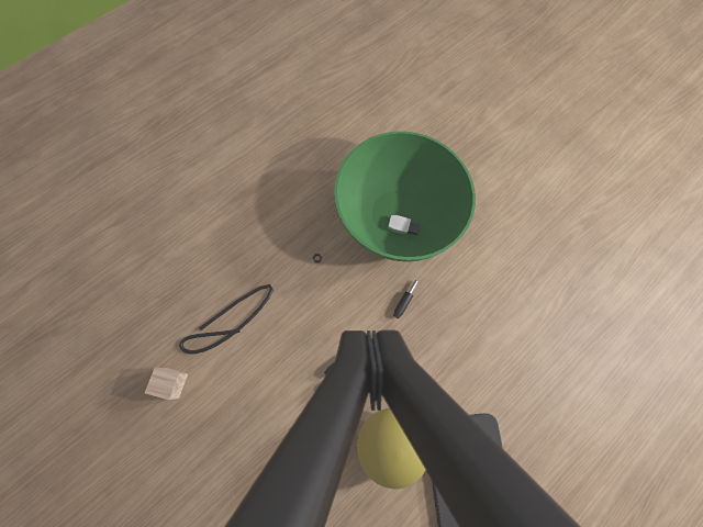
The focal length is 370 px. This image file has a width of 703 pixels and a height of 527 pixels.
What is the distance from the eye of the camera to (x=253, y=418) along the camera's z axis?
0.37m

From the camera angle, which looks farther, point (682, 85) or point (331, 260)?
point (682, 85)

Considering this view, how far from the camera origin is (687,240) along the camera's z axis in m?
0.45

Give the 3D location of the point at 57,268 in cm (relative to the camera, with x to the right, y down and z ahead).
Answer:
(-32.5, 0.5, 40.6)

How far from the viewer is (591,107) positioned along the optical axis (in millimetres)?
498

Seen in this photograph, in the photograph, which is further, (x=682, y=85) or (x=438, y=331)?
(x=682, y=85)

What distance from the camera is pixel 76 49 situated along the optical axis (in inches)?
19.22

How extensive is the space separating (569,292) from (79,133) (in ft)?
2.04

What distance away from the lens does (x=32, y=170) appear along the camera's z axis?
437 mm

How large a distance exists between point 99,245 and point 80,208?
0.178ft

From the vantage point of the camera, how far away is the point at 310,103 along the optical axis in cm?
48.0

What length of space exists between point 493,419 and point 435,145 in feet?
0.97

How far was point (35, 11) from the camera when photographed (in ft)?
5.26

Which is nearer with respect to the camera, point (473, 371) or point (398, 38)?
point (473, 371)

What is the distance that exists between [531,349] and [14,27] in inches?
90.54

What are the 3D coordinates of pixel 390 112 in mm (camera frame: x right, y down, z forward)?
(51, -199, 482)

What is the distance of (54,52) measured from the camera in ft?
1.59
